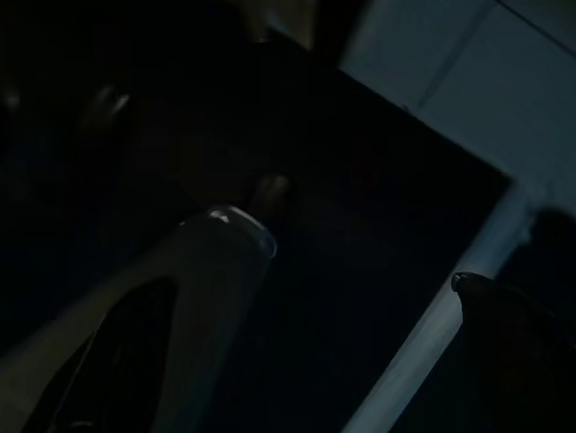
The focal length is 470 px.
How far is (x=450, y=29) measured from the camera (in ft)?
2.218

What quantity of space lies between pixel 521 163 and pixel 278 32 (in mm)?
394

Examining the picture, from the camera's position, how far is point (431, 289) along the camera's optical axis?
68.7cm

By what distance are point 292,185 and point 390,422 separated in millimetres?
391

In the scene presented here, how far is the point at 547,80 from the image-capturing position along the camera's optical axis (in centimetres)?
68.4

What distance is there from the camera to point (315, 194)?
66.5cm

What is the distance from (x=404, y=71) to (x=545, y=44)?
0.689ft

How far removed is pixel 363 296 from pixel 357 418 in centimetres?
19.0

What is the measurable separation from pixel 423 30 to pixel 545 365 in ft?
2.228

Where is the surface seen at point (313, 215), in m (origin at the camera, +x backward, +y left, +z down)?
(-0.668, -0.036, -0.002)

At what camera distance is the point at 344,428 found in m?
0.701

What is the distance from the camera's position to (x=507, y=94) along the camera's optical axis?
0.683 meters

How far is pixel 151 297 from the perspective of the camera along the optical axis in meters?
0.099

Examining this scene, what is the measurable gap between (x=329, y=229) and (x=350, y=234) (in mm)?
31

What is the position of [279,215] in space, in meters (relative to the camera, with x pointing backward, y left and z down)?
(-0.665, 0.012, -0.002)

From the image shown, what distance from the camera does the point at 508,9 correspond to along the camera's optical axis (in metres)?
0.680

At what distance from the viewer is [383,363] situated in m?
0.692

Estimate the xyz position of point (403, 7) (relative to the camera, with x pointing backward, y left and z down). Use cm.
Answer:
(-67.1, -16.5, -29.8)
